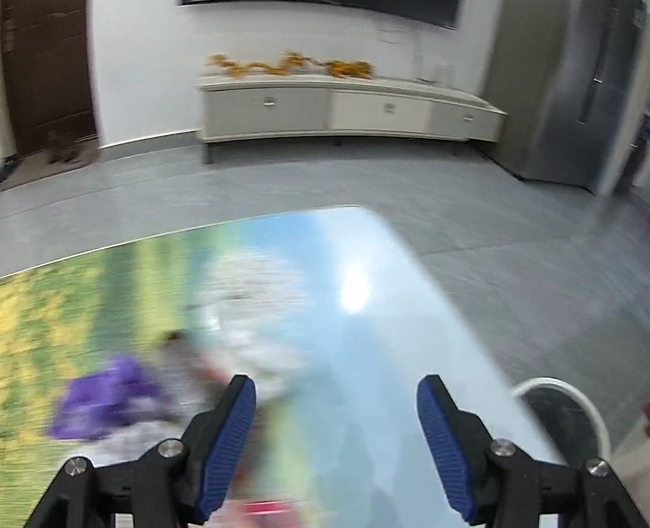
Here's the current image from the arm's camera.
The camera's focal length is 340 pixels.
- What's the z-distance of point column 133, row 108 from the camera?
A. 2692 mm
B. 1510 mm
- B
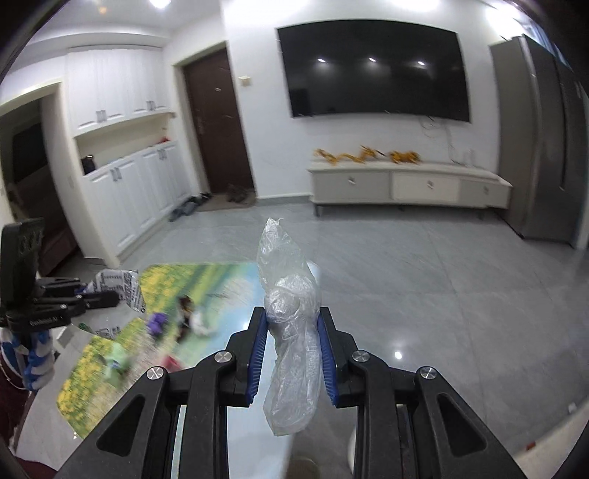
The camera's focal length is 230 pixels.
- What's the z-distance of point column 391, row 268 from the camera?
A. 649 mm
B. 2171 mm
C. 1187 mm
- C
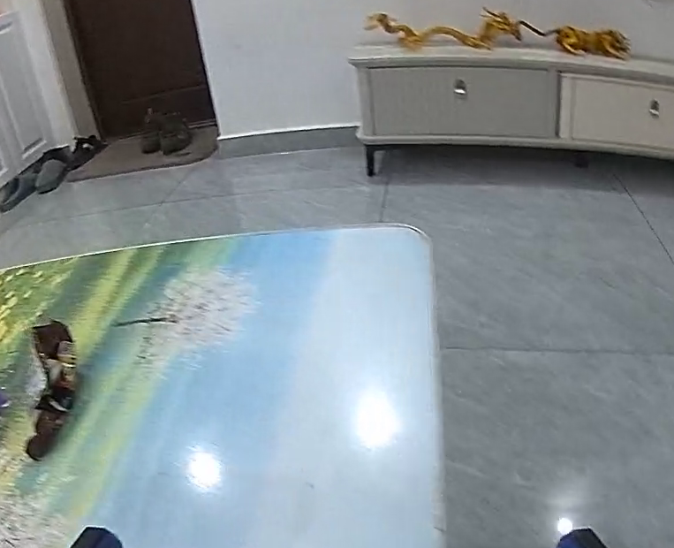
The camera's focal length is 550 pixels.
- What's the z-distance of point column 382, row 255 from the camera?
A. 963 mm
B. 452 mm
- B
